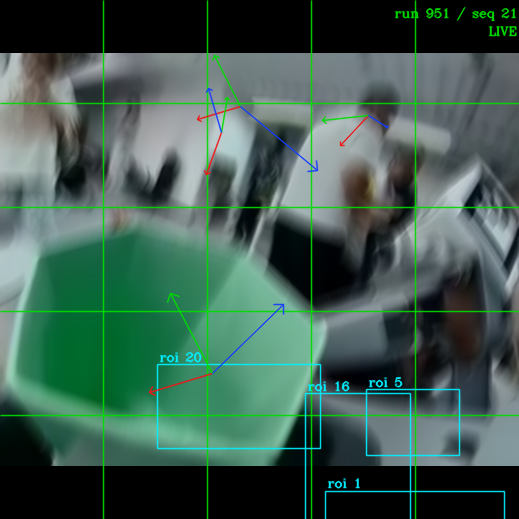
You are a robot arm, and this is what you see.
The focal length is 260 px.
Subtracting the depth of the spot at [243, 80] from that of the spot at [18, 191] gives -3.3 m.
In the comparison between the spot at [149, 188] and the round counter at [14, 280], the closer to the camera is the round counter at [14, 280].
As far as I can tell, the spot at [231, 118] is 4.7 m from the camera.
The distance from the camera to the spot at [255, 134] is 5.4 m.
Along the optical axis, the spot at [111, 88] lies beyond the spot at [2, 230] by 4.3 m.
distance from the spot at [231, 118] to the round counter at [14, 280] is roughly 5.1 m
